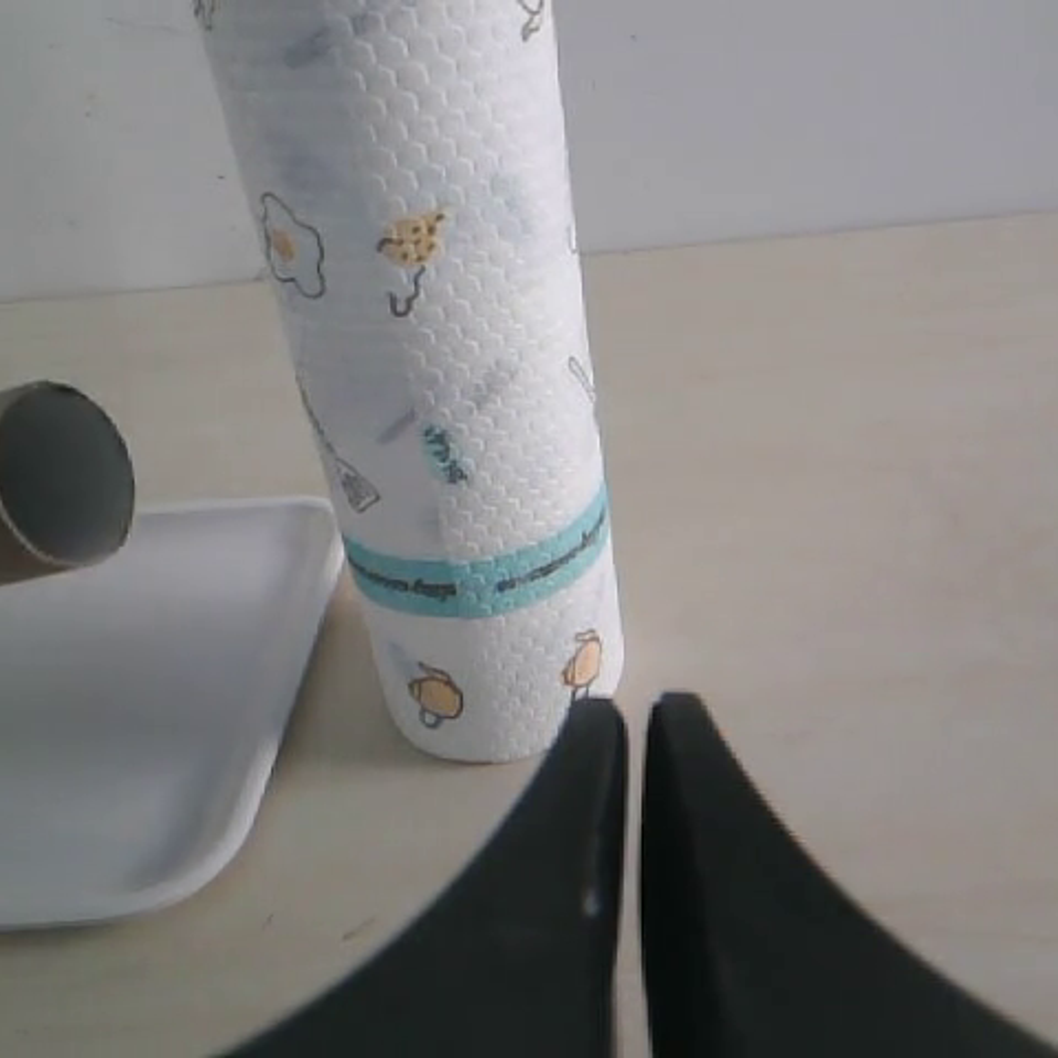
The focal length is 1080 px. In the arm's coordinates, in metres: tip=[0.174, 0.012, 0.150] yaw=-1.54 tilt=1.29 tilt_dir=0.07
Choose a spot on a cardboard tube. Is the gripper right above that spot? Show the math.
Cardboard tube: at (38, 472)
Going straight down, the gripper lands: below the image
Error right in the image ≈ -0.157 m
Error up in the image ≈ 0.143 m
Image right, in the arm's axes = (cos(yaw), sin(yaw)) = (cos(-1.54), sin(-1.54)) = (0.031, -1.000)
Image up, in the arm's axes = (-sin(yaw), cos(yaw)) = (1.000, 0.031)
Move = error right × image right + error up × image up = -0.157 × (0.031, -1.000) + 0.143 × (1.000, 0.031) = (0.138, 0.161) m
New position = tip + move = (0.174, 0.012) + (0.138, 0.161) = (0.312, 0.173) m
Distance to move = √(0.138² + 0.161²) = 0.212 m
Lined up (within 0.02 m)? 0.212 ≥ 0.02, so no
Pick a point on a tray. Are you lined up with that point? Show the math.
Tray: at (122, 693)
Going straight down, the gripper lands: below the image
Error right in the image ≈ -0.203 m
Error up in the image ≈ 0.188 m
Image right, in the arm's axes = (cos(yaw), sin(yaw)) = (cos(-1.54), sin(-1.54)) = (0.031, -1.000)
Image up, in the arm's axes = (-sin(yaw), cos(yaw)) = (1.000, 0.031)
Move = error right × image right + error up × image up = -0.203 × (0.031, -1.000) + 0.188 × (1.000, 0.031) = (0.182, 0.209) m
New position = tip + move = (0.174, 0.012) + (0.182, 0.209) = (0.356, 0.221) m
Distance to move = √(0.182² + 0.209²) = 0.277 m
Lined up (within 0.02 m)? 0.277 ≥ 0.02, so no
